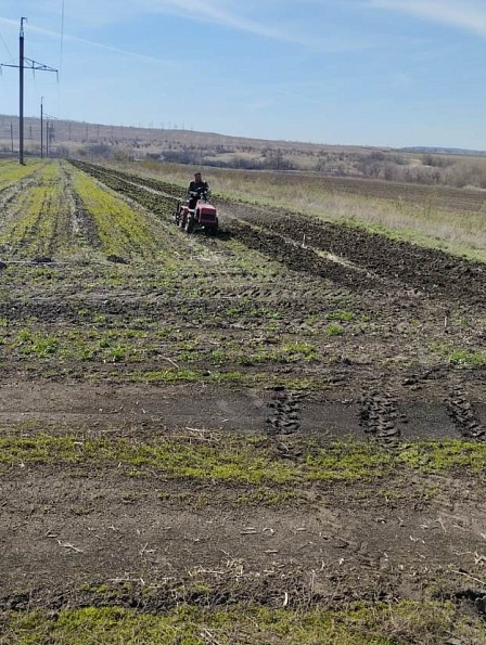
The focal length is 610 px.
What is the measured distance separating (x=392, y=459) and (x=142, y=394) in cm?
252

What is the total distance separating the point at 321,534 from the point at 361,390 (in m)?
2.74

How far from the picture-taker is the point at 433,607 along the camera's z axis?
354cm

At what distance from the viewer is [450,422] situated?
603 cm

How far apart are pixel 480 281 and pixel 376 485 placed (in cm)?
956

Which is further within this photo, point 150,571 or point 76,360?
point 76,360

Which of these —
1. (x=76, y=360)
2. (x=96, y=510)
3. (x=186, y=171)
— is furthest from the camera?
(x=186, y=171)

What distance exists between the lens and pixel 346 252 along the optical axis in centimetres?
1666

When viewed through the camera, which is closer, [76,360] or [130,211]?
[76,360]

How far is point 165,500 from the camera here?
4.37m

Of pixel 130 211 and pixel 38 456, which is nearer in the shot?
pixel 38 456

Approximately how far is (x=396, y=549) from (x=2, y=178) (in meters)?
41.8

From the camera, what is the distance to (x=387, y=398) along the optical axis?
650 cm

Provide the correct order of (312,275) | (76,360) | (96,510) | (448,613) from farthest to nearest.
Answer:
(312,275)
(76,360)
(96,510)
(448,613)

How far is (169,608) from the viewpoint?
338 cm

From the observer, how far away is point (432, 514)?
447 centimetres

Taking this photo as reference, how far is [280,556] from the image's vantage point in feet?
12.7

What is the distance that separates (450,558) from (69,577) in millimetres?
2360

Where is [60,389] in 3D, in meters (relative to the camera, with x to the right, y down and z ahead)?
(-1.86, 0.68, 6.20)

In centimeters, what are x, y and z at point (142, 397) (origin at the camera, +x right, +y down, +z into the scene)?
(-101, 75, 614)

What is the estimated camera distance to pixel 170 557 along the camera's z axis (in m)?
3.79

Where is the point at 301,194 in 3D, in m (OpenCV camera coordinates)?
(3.40, -7.53, 35.86)

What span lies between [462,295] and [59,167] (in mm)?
56326
